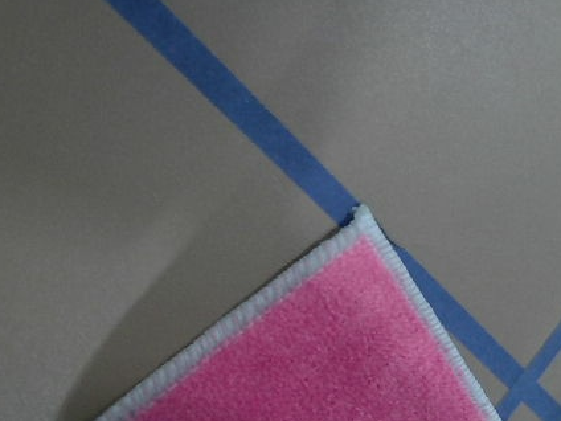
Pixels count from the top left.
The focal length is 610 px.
Between the surface at column 129, row 203 and the surface at column 173, row 27, what's the distance? Report lengths in centimetres. Number only.
5.1
Distance of the surface at column 136, row 36 from the lens? Report lengths in centimetres. Number only.
16.6
Which one's further back, the surface at column 537, row 151 or the surface at column 129, row 203?
surface at column 537, row 151
